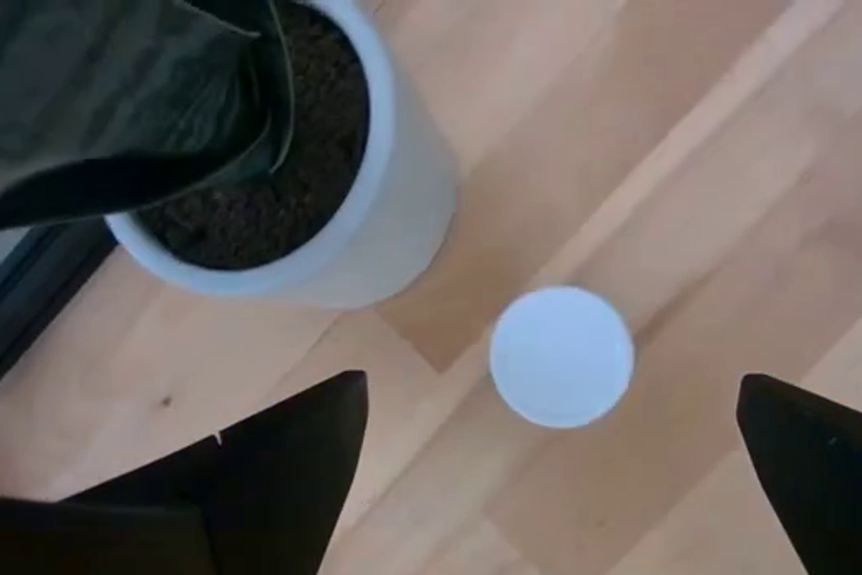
In a mirror-image copy of this picture, where would the sixth bottle at column 562, row 353 be relative to the long-leaved green plant: right or left?
(A) right (B) left
(B)
If a person has spotted the long-leaved green plant, is looking leftward in the picture the right advice for finding the sixth bottle at column 562, row 353?
(A) yes (B) no
(B)
